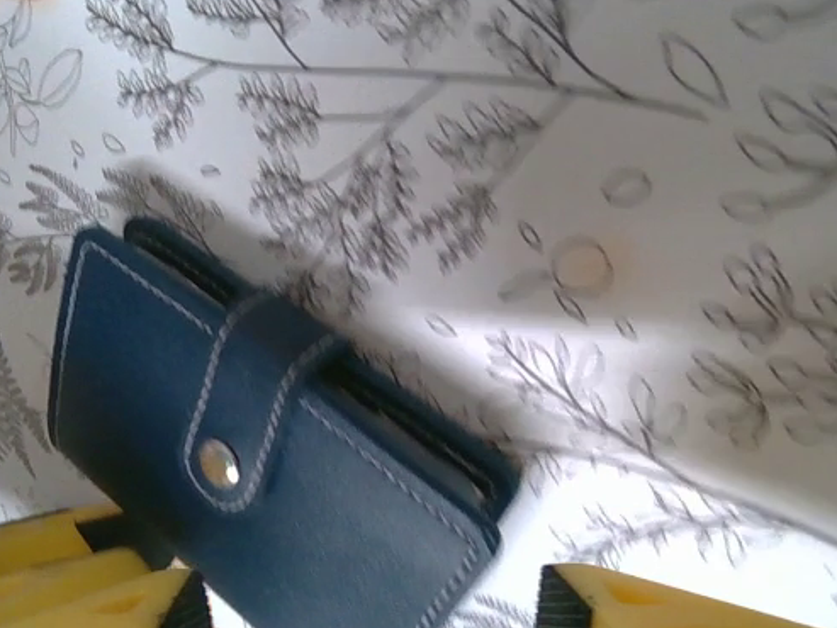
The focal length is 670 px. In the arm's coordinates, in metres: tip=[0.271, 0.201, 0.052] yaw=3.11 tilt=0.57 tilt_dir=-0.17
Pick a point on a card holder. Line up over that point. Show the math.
Card holder: pixel (337, 510)
Where the gripper would land: (446, 514)
Error right in the picture ≈ -0.022 m
Error up in the picture ≈ -0.007 m
Picture right, in the arm's axes = (cos(yaw), sin(yaw)) = (cos(3.11), sin(3.11)) = (-1.000, 0.032)
Picture up, in the arm's axes = (-sin(yaw), cos(yaw)) = (-0.032, -1.000)
Move = error right × picture right + error up × picture up = -0.022 × (-1.000, 0.032) + (-0.007) × (-0.032, -1.000) = (0.022, 0.006) m
Goal = tip + move = (0.271, 0.201) + (0.022, 0.006) = (0.293, 0.207) m
Length of the move = √(0.022² + 0.006²) = 0.023 m
Lined up already (within 0.02 m)? 0.023 ≥ 0.02, so no
